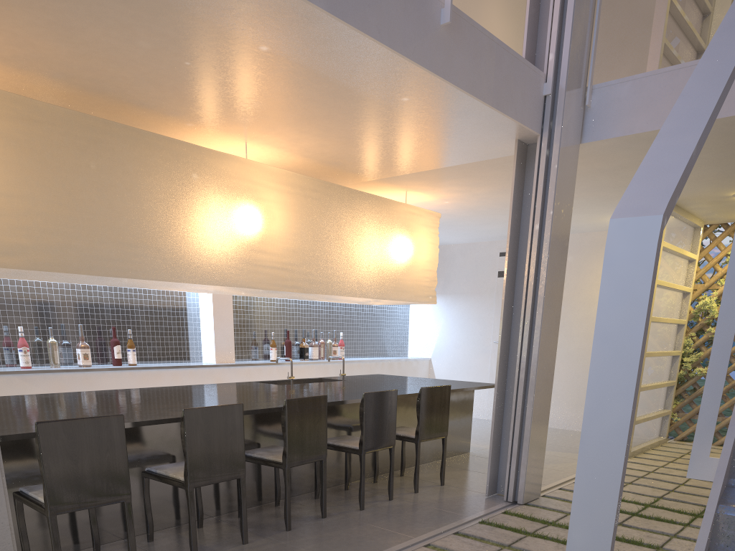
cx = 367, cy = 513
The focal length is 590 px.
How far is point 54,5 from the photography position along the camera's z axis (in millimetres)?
1192

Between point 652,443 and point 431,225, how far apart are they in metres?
1.74

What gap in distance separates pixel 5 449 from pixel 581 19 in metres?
2.09

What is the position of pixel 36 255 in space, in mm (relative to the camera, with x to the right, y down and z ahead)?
(-897, -698, 1599)

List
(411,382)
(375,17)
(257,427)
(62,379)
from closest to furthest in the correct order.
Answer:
(375,17) < (257,427) < (62,379) < (411,382)

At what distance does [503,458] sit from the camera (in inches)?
90.6

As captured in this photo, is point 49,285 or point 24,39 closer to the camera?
point 24,39

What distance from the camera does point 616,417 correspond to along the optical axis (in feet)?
0.91

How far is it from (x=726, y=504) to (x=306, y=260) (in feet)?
6.51

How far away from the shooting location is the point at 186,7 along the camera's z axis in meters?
1.19

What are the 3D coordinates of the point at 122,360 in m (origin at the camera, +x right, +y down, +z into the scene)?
(-1.24, -0.77, 3.00)

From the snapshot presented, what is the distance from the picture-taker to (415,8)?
4.50 feet

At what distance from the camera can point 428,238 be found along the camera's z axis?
2.83 m

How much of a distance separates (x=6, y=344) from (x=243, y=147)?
4.49 feet

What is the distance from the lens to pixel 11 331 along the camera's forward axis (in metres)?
2.60

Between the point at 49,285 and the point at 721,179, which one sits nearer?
the point at 721,179

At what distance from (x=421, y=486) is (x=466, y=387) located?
60 cm

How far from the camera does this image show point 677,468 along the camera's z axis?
2.90 m

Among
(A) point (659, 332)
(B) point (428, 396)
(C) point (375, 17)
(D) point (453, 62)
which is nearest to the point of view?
(C) point (375, 17)

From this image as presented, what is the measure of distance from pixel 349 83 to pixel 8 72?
34.5 inches

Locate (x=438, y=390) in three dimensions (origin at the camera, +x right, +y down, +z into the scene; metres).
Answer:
(0.28, -0.48, 2.30)

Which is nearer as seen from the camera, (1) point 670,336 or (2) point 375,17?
(2) point 375,17

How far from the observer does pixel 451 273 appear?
14.3 ft
